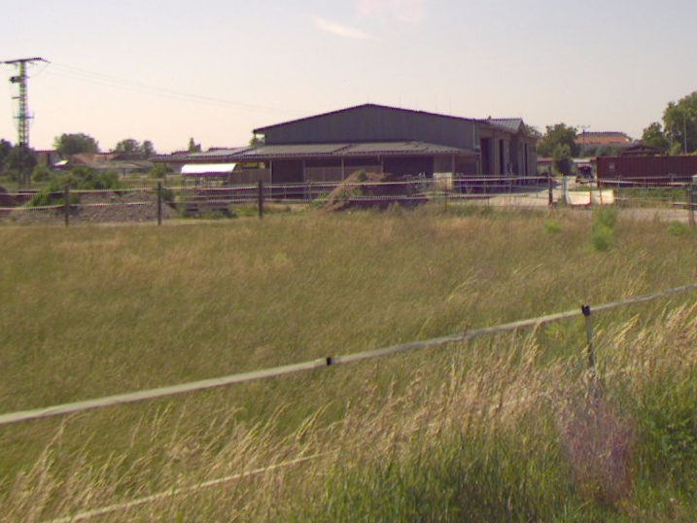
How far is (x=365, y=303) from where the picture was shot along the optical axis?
53.8ft

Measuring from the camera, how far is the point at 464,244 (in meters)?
25.3

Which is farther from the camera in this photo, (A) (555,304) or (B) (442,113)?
(B) (442,113)

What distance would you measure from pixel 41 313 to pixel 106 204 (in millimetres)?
30827

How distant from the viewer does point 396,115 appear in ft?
238

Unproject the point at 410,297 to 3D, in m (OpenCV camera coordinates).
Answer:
(1.07, 0.58, 16.51)

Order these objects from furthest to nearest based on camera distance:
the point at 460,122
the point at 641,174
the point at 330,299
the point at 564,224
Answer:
the point at 460,122, the point at 641,174, the point at 564,224, the point at 330,299

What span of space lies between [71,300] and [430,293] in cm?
631

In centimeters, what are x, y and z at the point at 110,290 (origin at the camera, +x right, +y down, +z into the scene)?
(-466, 50, 1964)

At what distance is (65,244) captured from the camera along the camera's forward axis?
3180cm

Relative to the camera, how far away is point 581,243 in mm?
24424

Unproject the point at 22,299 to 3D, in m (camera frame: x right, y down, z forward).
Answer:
(-5.74, 0.61, 17.85)

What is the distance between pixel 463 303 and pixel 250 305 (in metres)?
3.59

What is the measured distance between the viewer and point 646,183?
58.4m

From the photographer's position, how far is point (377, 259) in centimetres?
2262

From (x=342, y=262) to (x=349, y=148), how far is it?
45704mm

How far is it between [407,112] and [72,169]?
3052 centimetres

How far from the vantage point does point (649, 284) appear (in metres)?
16.2

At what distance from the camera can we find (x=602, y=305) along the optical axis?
1495 cm

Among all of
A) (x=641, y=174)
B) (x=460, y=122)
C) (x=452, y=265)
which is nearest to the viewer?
(x=452, y=265)

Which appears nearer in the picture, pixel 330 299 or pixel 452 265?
pixel 330 299

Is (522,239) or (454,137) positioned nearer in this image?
(522,239)

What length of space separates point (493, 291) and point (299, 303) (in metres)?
3.46
